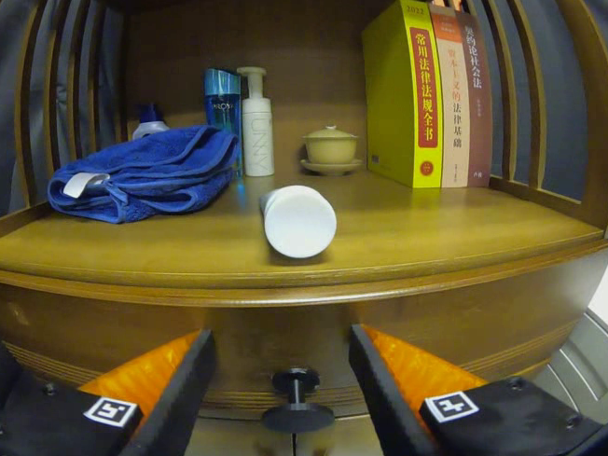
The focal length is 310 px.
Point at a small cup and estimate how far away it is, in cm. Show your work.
Position in the image: (297, 212)
Edges: (264, 227), (335, 215)
Apparent size = sqrt((335 - 264)^2 + (227 - 215)^2) = 72 px
Real size: about 3.7 cm
Depth = focal length * real size / apparent size = 310 * 3.7 / 72 = 15.9 cm
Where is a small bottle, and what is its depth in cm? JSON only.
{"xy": [256, 106], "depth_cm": 41.5}
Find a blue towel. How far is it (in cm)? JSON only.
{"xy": [169, 170], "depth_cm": 24.8}
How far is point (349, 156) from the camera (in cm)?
41.1
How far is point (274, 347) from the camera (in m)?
0.144
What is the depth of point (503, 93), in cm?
26.7
